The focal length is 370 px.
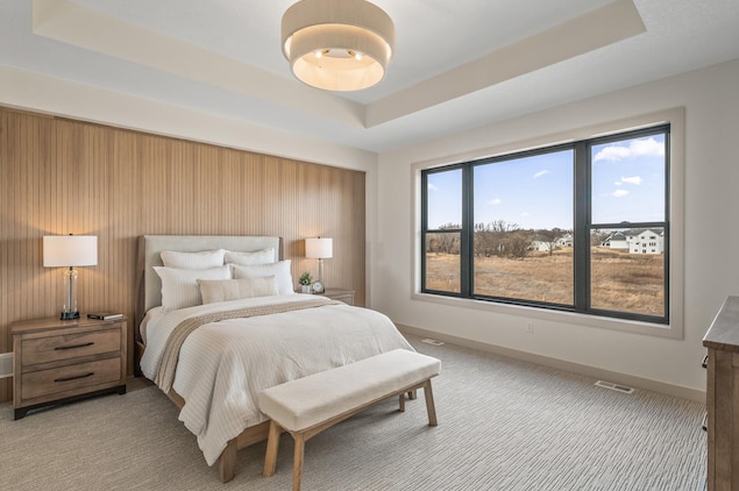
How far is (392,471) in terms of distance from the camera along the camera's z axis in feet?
6.81

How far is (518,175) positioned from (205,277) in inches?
142

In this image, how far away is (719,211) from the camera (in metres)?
2.85

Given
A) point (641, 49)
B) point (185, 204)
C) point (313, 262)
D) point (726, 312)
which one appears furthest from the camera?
point (313, 262)

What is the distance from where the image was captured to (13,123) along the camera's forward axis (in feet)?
9.79

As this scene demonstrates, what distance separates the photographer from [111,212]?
3.45m

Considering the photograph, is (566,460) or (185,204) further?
(185,204)

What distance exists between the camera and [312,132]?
4.59m

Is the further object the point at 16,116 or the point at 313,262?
the point at 313,262

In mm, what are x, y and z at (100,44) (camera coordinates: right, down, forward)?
(-1967, -1469, 2681)

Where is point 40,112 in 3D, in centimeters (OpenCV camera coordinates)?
(-273, -111, 304)

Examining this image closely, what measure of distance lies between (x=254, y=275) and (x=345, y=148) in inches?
93.4

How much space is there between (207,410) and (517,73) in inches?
133

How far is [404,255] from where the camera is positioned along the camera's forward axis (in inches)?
210

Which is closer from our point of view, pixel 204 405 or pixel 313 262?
pixel 204 405

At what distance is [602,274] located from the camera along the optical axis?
3614 mm

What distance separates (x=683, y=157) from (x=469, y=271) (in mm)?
2416

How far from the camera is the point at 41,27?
8.08 ft

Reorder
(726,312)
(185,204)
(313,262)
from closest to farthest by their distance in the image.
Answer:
(726,312)
(185,204)
(313,262)

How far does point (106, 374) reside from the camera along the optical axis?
301 cm

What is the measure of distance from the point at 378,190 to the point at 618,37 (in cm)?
361

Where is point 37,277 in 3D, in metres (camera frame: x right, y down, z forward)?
(-2.80, 0.27, 3.09)

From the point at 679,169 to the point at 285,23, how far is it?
10.6 feet
